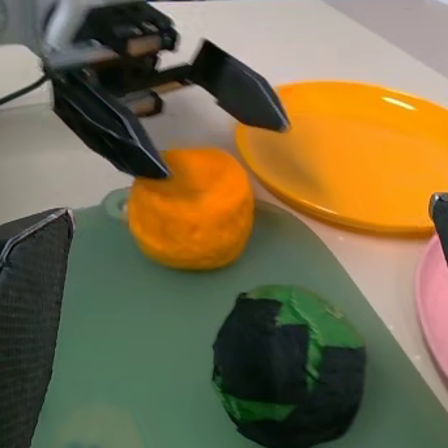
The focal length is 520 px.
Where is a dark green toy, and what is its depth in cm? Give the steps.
Location: (289, 375)
Opposite edges: (215, 365), (363, 372)
Size in the image = √((363 - 215)² + (372 - 365)²) = 148 px
Real size ≈ 5.9 cm
Distance = focal length × real size / size in the image = 520 × 5.9 / 148 = 20.7 cm
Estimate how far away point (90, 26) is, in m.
0.264
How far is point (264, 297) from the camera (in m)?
0.208
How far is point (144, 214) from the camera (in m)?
0.270
